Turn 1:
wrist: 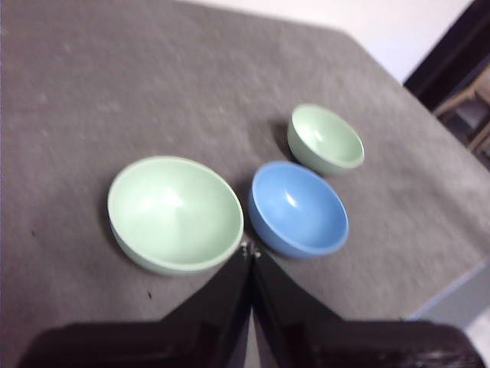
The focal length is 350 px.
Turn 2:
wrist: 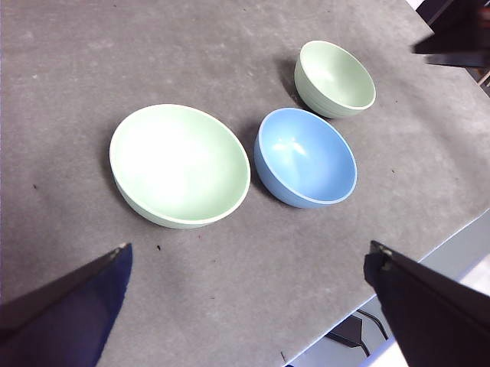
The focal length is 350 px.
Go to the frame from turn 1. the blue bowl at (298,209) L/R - Right.
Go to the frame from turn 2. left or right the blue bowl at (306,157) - Right.
